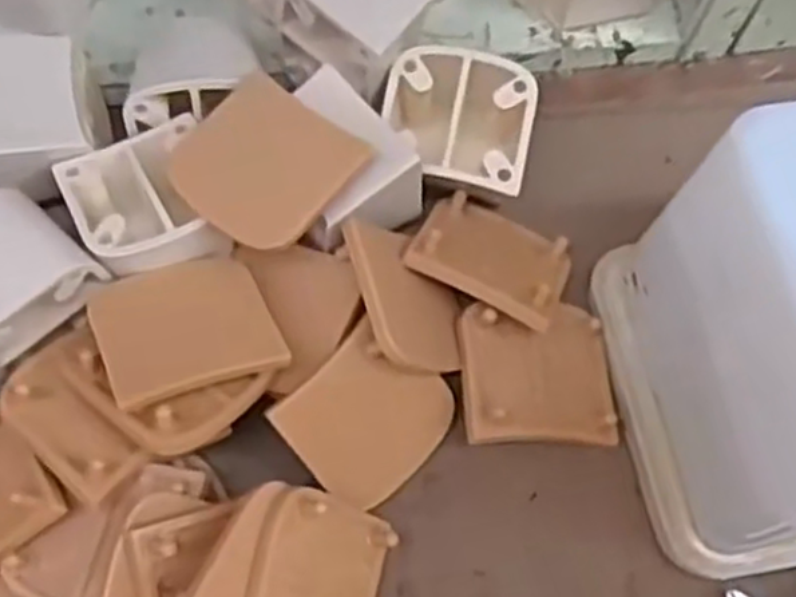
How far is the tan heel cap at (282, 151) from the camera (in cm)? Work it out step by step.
Endpoints: (315, 111), (212, 225)
Actual span ≈ 5.0 cm
Span in the image = √((315 − 212)² + (225 − 111)²) = 154 px
Focal length ≈ 940 px
Depth = focal length × actual span / span in the image = 940 × 5.0 / 154 = 30.5 cm
